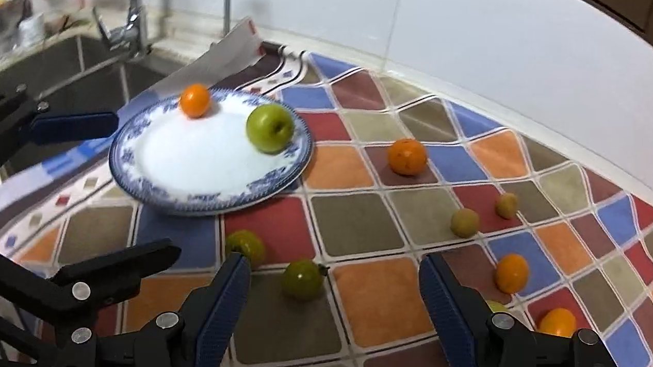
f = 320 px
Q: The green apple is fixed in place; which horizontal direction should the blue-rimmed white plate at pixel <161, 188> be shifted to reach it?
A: right
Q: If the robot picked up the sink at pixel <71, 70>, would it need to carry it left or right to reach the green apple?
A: right
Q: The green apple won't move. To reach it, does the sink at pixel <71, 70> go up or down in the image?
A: down
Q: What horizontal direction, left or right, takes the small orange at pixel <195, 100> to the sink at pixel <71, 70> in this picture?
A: left
